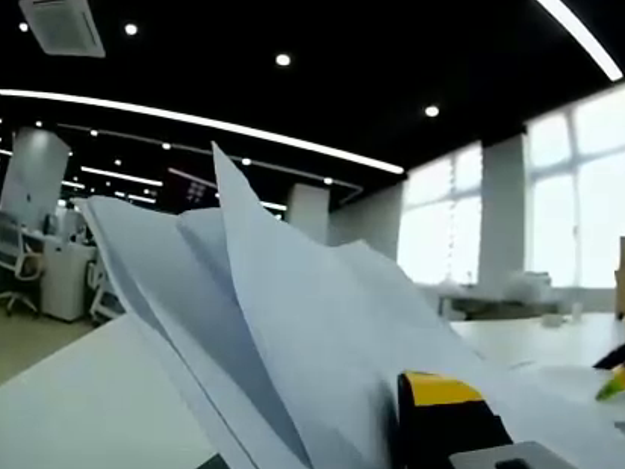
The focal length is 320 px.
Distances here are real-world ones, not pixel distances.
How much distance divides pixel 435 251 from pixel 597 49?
10.420 feet

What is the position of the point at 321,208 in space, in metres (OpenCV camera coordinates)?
(0.177, -0.518, 6.260)

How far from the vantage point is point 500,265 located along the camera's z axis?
284.5cm

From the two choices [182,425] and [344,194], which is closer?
[182,425]

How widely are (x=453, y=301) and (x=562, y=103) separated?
2.417 m

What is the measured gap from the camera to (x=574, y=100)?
6.916 ft

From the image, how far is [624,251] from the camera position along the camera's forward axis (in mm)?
1037

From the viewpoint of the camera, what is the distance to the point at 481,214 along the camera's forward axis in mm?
3218

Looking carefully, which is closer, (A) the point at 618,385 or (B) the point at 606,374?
(A) the point at 618,385

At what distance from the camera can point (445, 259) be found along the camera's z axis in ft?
12.398

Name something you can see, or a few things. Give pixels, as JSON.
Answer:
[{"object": "bench", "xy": [61, 434]}]

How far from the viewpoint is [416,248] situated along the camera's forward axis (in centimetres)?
441.6

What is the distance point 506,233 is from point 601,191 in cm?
114.7

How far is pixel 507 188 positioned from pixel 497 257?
765mm

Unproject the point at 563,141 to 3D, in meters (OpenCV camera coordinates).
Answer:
(2.354, -0.900, 2.252)

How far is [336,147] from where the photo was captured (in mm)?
4301

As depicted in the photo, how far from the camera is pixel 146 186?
6.252 metres

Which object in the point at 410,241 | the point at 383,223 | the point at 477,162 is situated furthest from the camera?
the point at 383,223
